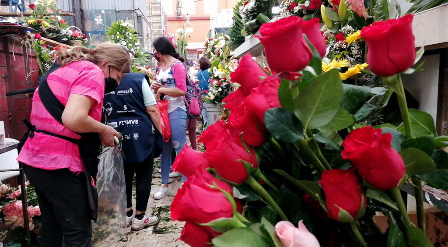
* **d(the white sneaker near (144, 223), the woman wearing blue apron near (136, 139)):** 0.86 m
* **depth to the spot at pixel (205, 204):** 1.89 m
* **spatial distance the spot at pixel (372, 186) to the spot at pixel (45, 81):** 2.26 m
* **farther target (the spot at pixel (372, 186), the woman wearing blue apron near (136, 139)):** the woman wearing blue apron near (136, 139)
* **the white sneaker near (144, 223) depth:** 4.59 m
